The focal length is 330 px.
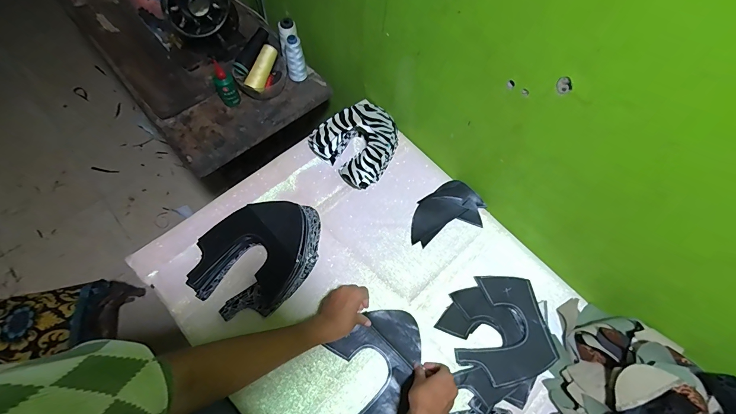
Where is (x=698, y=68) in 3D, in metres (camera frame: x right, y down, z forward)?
(0.326, -0.136, 0.330)

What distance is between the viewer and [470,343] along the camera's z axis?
0.615 metres

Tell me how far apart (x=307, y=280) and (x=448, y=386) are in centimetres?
31.0

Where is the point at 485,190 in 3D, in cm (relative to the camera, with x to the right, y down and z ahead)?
(24.7, -3.5, 70.1)

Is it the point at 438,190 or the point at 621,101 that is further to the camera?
the point at 438,190

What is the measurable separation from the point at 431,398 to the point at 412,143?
21.06 inches

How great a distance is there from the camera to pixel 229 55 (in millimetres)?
884

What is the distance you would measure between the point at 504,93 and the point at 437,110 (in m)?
0.166

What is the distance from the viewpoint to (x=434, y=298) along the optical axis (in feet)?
2.129

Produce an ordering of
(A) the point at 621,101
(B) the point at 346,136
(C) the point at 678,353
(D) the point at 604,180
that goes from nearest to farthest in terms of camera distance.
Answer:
1. (A) the point at 621,101
2. (D) the point at 604,180
3. (C) the point at 678,353
4. (B) the point at 346,136

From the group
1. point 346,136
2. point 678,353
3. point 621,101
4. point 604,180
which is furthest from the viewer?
point 346,136

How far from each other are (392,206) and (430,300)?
21.0 centimetres

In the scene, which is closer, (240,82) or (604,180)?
(604,180)

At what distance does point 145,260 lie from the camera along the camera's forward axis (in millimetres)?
659

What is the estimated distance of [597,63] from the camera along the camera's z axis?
1.280ft

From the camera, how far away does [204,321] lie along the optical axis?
60.6cm

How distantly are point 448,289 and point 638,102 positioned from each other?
1.380 feet

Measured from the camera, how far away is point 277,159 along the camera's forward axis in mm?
758

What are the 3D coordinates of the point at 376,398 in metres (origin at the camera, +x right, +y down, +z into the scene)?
(0.015, 0.329, 0.573)

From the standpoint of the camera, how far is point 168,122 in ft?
2.596

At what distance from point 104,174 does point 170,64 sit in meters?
1.064

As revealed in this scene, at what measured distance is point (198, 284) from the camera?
624 mm
